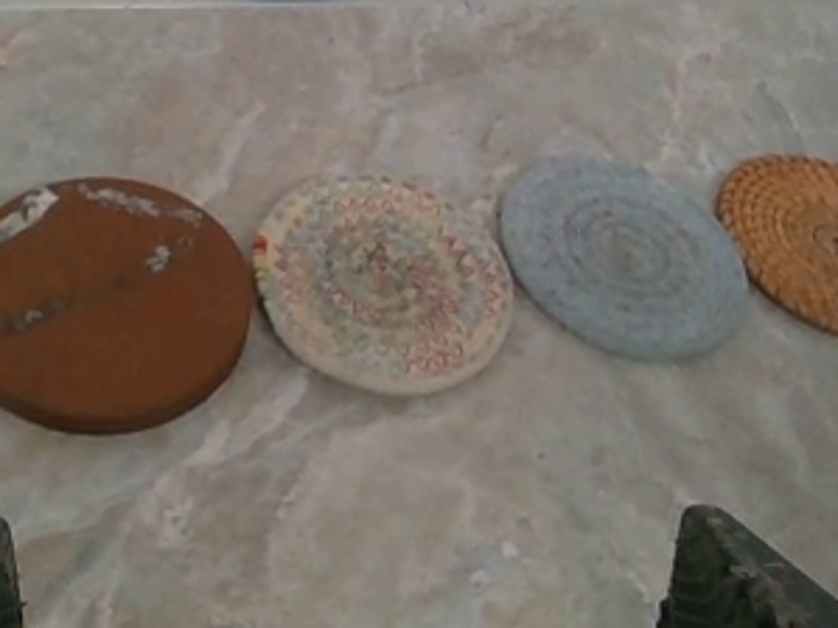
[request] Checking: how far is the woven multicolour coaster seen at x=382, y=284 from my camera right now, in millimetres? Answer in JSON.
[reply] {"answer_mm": 432}
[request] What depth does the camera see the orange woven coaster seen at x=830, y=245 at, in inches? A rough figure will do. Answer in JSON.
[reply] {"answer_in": 19}
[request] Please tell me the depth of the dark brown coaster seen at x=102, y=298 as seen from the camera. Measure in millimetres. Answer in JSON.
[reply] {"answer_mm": 396}
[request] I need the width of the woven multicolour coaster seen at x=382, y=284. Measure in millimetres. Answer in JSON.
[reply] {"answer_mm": 102}
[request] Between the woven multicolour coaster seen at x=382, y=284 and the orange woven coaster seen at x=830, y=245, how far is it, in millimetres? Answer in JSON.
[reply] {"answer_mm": 216}
